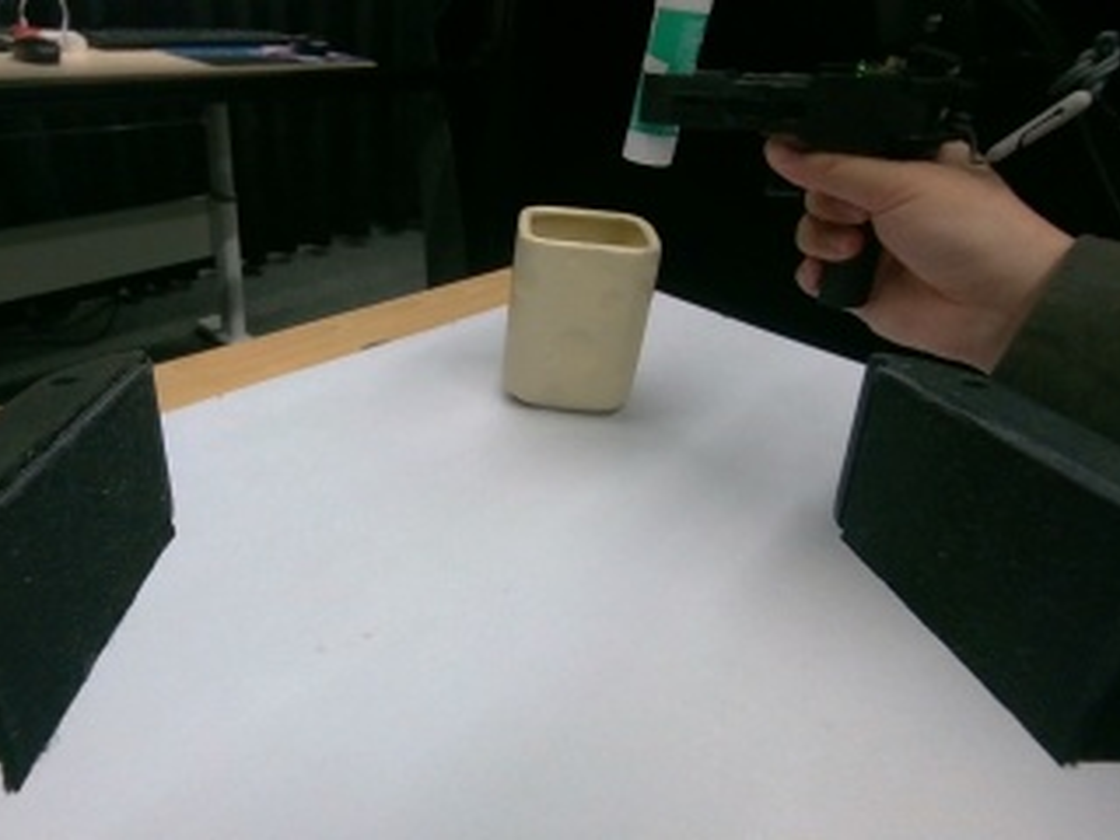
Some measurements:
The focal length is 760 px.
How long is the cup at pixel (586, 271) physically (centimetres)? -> About 12.7 centimetres
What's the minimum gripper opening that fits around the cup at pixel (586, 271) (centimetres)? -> About 7.9 centimetres
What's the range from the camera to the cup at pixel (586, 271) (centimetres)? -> About 42.5 centimetres
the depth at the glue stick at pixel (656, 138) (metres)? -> About 0.378 metres
